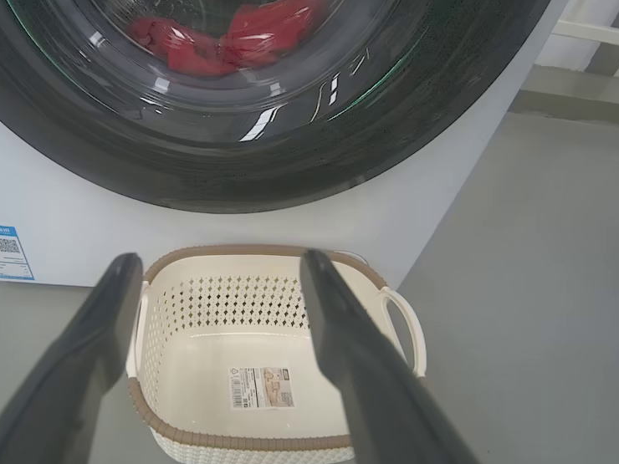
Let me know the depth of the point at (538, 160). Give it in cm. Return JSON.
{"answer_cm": 123}
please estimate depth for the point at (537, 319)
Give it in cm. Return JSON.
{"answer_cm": 78}
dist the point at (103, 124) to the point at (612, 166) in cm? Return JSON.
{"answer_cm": 139}
